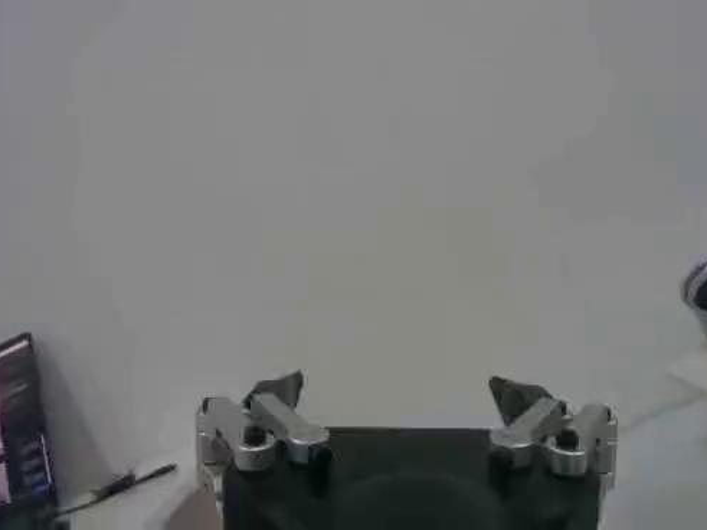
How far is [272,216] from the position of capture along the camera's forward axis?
62.8 cm

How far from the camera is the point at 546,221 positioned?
59.0 centimetres

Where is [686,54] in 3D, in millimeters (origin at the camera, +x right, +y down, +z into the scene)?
(401, -254, 551)

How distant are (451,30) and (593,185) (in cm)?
26.0

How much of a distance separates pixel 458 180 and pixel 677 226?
0.916 feet

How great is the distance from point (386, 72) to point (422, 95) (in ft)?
0.174

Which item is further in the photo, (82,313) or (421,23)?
(82,313)

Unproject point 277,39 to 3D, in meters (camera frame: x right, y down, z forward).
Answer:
(-0.095, -0.282, 0.598)

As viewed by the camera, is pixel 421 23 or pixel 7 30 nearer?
pixel 421 23

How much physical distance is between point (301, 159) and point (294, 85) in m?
0.092

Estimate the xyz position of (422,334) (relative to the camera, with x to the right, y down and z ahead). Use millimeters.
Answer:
(93, 93, 627)

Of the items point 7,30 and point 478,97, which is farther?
point 7,30

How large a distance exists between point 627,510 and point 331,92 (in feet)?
1.894

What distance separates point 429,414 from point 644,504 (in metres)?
0.263

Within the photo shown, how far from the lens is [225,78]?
24.07 inches

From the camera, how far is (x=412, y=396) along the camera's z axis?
0.642 metres

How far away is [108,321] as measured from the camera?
67.7cm

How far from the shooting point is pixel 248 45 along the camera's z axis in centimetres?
60.3

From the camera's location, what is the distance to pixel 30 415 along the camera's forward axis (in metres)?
0.668

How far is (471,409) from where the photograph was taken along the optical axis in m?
0.635

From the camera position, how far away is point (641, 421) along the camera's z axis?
60.1cm
